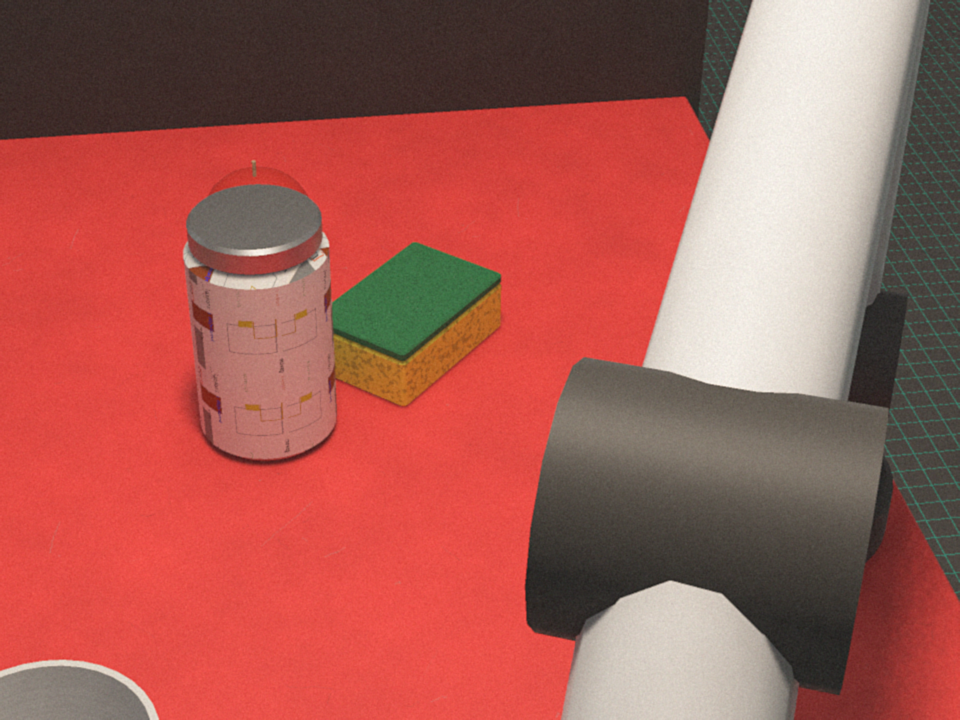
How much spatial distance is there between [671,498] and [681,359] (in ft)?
0.199

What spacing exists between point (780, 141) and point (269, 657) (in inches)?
14.75

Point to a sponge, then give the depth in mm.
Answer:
(413,321), 978 mm

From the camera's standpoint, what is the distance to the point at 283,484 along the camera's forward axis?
0.921m

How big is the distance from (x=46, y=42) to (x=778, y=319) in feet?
2.586

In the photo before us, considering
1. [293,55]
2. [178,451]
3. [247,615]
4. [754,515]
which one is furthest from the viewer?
[293,55]

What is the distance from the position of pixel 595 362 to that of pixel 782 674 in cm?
10.8

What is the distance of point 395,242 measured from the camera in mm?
1118

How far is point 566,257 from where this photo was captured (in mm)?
1106

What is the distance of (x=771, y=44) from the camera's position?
62.7 cm

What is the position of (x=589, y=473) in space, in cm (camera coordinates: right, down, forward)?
(3.1, 3.2, 48.8)

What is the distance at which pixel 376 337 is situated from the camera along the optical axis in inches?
38.00

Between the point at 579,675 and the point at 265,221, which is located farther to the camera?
the point at 265,221

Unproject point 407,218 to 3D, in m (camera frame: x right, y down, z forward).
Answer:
(-0.048, -0.093, 1.143)

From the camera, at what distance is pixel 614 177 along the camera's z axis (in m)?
1.190

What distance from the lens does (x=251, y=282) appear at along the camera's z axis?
865 mm

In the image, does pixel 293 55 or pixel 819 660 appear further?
pixel 293 55

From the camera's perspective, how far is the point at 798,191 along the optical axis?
1.866ft
